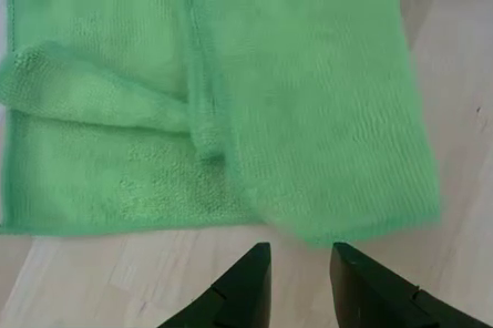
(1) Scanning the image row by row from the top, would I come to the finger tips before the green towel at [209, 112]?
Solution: No.
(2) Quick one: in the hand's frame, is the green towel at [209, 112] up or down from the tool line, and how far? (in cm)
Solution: Move the gripper 3.8 centimetres up.
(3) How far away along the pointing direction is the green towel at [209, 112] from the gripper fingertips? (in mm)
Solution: Something like 71 millimetres.
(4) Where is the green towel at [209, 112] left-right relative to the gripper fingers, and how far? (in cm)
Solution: It's 3.6 centimetres to the left.
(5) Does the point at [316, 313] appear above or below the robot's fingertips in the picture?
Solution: The point at [316, 313] appears below the robot's fingertips in the picture.
